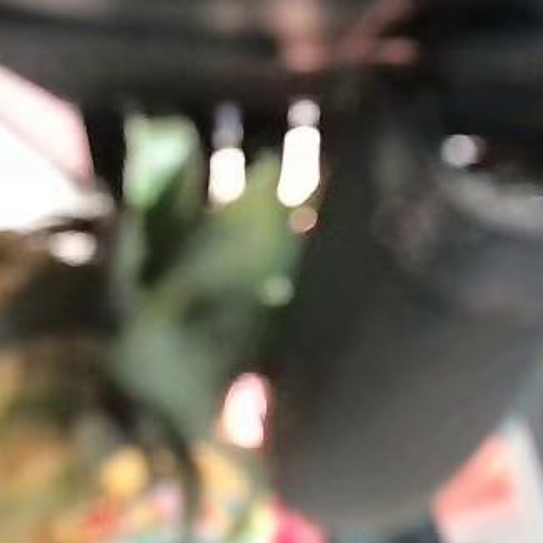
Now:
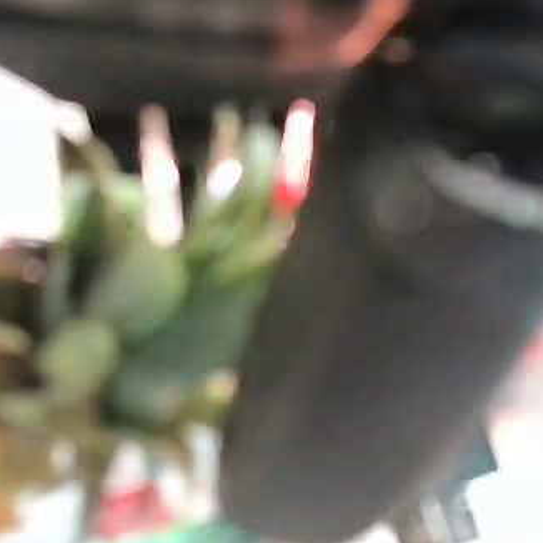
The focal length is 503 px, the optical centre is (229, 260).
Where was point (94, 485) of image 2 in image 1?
moved
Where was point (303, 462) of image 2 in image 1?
moved
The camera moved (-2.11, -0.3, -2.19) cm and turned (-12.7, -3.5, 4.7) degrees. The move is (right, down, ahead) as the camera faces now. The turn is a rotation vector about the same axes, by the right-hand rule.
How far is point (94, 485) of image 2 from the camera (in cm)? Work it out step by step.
Match in image 1: it moved, so can't triangulate
Estimated depth ≈ 9.6 cm
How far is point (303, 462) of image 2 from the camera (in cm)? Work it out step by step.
Match in image 1: it moved, so can't triangulate
Estimated depth ≈ 7.2 cm
